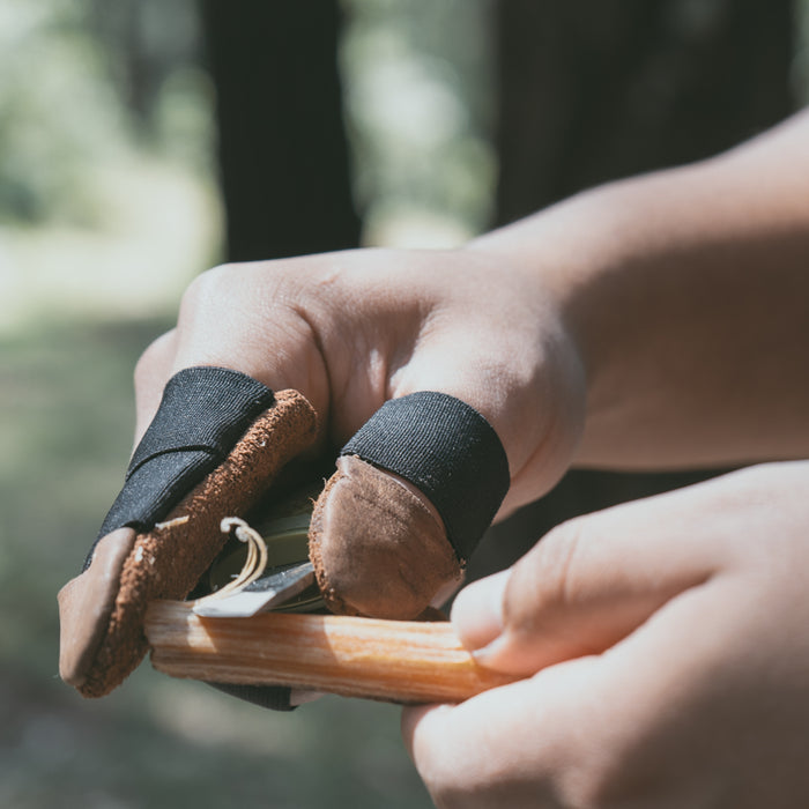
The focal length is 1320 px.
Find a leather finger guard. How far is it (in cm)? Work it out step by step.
Position in the image: (175, 513)
Edge pixels: (66, 680), (260, 384)
Size in the image = √((260 − 66)² + (680 − 384)²) = 354 px
Physical size ≈ 6.6 cm
Distance = focal length × physical size / size in the image = 1320 × 6.6 / 354 = 24.6 cm
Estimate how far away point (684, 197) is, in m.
0.352
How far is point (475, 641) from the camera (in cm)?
23.2
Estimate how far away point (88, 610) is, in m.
0.230
